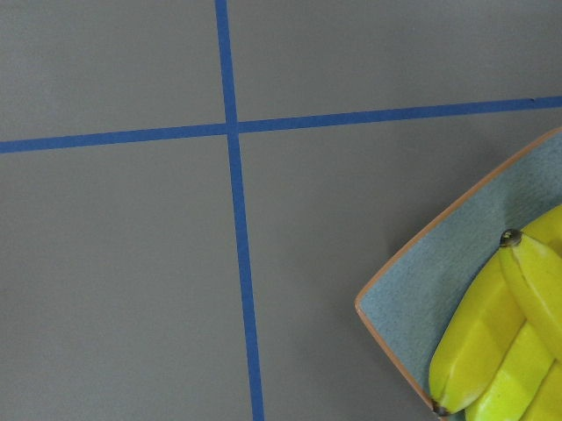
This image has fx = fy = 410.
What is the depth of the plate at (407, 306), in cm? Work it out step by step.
True size ~ 18.3 cm
Edge pixels: (390, 357), (524, 148)
Size in the image = sqrt((524 - 390)**2 + (357 - 148)**2) = 248 px
Distance from the camera = focal length * true size / size in the image = 410 * 18.3 / 248 = 30.3 cm
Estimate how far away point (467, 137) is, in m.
0.362
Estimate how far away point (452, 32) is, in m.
0.364
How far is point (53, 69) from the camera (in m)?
0.358
